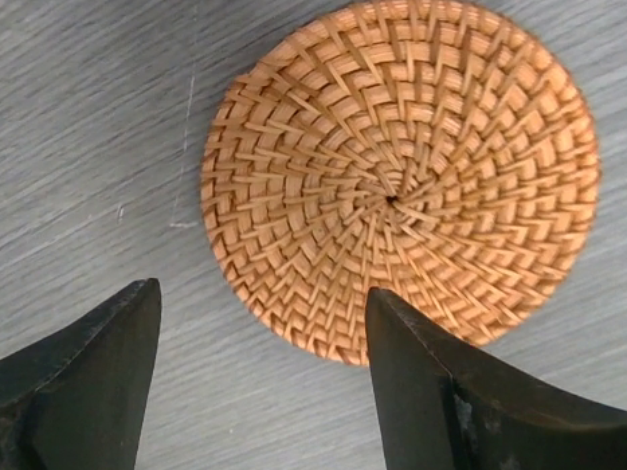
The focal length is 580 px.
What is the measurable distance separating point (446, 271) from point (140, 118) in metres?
0.098

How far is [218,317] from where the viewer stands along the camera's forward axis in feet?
0.601

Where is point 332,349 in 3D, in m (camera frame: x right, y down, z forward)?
(0.005, 0.036, 0.183)

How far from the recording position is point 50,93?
15.4 cm

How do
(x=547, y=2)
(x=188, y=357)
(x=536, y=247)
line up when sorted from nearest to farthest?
(x=547, y=2) < (x=536, y=247) < (x=188, y=357)

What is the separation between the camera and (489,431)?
0.067m

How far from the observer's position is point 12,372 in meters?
0.085

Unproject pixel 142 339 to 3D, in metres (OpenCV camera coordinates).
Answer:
(-0.039, 0.024, 0.130)

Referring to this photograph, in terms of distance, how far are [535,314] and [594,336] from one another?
0.068 feet

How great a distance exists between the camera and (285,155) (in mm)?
157

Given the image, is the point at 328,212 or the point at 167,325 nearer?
the point at 328,212

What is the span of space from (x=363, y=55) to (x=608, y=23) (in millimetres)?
62

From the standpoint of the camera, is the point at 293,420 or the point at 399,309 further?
the point at 293,420

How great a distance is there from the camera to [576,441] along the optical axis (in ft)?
0.160

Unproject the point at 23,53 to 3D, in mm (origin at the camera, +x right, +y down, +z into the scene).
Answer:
(-78, -49, 150)

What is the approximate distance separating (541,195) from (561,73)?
0.032m

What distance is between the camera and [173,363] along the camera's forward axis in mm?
191

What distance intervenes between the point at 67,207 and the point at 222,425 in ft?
0.300

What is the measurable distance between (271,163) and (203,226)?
0.030 meters

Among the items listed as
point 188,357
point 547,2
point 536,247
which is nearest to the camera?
point 547,2

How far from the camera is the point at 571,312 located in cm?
18.3

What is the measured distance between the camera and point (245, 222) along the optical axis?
6.51 inches

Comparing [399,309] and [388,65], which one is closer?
[399,309]
